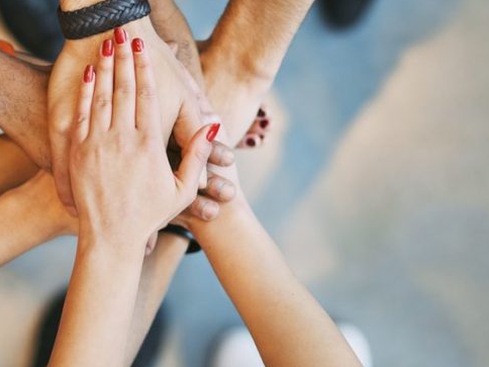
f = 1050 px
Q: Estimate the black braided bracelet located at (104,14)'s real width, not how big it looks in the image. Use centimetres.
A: 2.5 centimetres
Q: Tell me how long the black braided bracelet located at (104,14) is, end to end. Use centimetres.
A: 7.7 centimetres
